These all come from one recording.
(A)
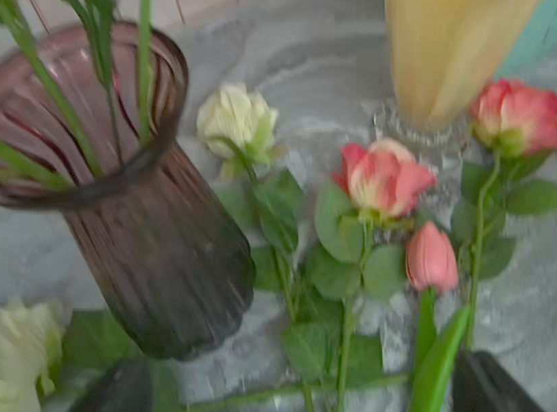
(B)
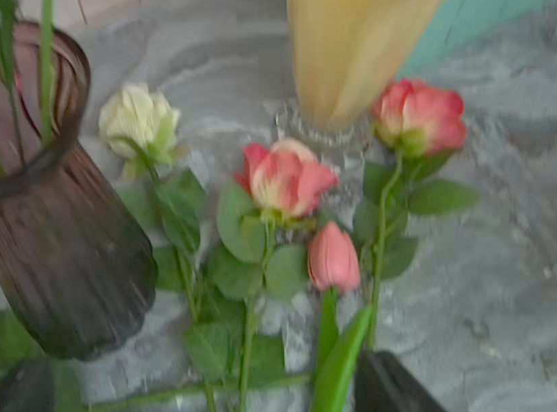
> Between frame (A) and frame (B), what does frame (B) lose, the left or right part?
left
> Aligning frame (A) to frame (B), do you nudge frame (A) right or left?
left
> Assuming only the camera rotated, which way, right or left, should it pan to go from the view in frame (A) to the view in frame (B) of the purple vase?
right
